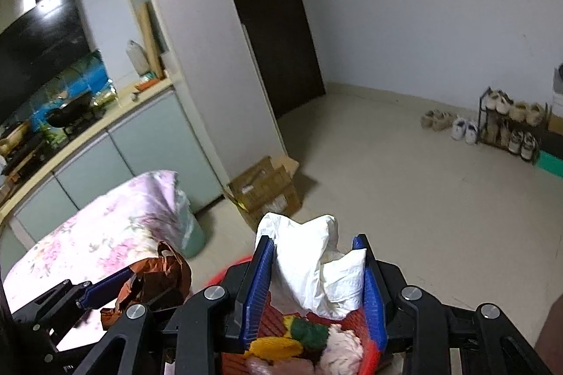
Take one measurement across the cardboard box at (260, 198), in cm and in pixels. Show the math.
True size ≈ 29.4 cm
Opposite edges: (240, 213), (294, 175)
Size in pixels = √((294 − 240)² + (213 − 175)²) = 66 px
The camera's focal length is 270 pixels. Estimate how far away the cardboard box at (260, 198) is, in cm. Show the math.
Depth = focal length × true size ÷ size in pixels = 270 × 29.4 ÷ 66 = 120.3 cm
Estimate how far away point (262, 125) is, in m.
1.204
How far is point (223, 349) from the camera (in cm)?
6.4
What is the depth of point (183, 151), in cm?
125.4
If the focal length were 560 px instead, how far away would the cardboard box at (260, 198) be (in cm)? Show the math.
Depth = focal length × true size ÷ size in pixels = 560 × 29.4 ÷ 66 = 249.5 cm
